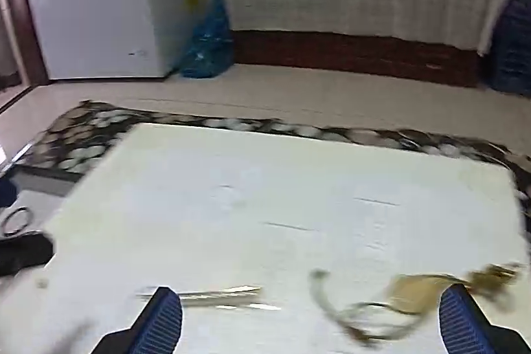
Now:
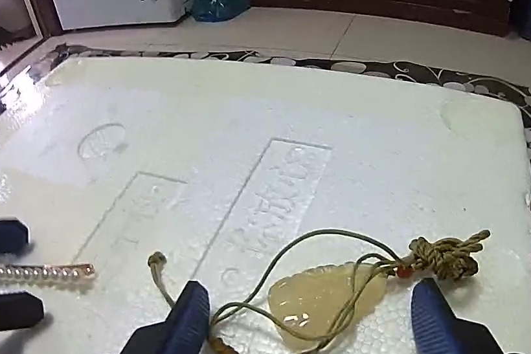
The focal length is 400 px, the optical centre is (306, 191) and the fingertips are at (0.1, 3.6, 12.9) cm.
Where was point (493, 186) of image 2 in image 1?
[498, 227]
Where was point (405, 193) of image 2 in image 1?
[444, 237]
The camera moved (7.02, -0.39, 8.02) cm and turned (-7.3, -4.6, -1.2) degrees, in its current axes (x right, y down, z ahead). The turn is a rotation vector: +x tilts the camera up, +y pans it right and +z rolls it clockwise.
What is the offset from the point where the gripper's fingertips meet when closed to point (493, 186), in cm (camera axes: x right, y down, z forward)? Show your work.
In image 1: (498, 227)
Lens distortion: too large to triangulate
Depth by eye ~ 15.5 cm
Right of the camera ~ 7.8 cm
Down from the camera ~ -0.2 cm
Offset = (right, down, depth) - fingertips = (7.8, -0.2, 15.5) - (0.1, 3.6, 12.9) = (7.7, -3.8, 2.6) cm
Is that point where the fingertips would close? no
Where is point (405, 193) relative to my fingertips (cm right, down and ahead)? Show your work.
In image 1: (444, 237)
Lens distortion: too large to triangulate
Depth by eye ~ 15.5 cm
Right of the camera = (x - centre x) * depth / focal length = (405 - 306) * 15.5 / 400 = 3.8 cm
Down from the camera = (y - centre y) * depth / focal length = (193 - 191) * 15.5 / 400 = 0.1 cm
Offset = (right, down, depth) - fingertips = (3.8, 0.1, 15.5) - (0.1, 3.6, 12.9) = (3.7, -3.5, 2.6) cm
Is that point where the fingertips would close? no
